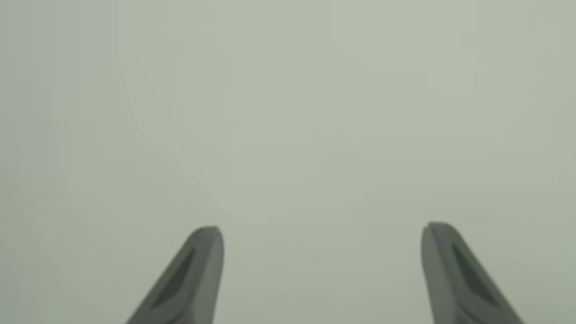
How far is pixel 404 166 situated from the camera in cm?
64.7

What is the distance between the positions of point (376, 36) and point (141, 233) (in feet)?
1.363

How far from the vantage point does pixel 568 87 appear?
59.5cm

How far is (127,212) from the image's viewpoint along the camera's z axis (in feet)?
2.350

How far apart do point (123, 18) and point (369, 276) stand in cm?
46.5

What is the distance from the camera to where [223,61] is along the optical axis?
64.6 centimetres

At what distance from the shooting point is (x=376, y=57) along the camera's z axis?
0.619 metres

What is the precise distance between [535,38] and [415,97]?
0.146m

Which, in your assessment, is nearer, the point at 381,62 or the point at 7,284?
the point at 381,62

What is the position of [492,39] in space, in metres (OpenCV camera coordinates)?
(0.234, -0.139, 0.594)

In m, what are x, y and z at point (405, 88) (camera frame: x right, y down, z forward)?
(0.142, -0.088, 0.624)

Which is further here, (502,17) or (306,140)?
(306,140)

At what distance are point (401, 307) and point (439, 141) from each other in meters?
0.242

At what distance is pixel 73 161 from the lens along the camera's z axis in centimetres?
70.9

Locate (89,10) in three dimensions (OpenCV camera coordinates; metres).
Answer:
(-0.247, -0.186, 0.653)

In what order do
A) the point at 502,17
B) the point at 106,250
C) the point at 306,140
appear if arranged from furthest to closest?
1. the point at 106,250
2. the point at 306,140
3. the point at 502,17

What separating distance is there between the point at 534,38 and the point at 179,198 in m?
0.485

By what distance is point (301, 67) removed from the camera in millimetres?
635

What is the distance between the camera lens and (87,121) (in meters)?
0.691

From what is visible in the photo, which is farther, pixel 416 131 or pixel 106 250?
pixel 106 250

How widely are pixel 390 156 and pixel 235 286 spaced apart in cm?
29.0

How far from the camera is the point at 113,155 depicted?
27.49 inches

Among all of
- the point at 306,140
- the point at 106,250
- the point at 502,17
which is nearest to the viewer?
the point at 502,17
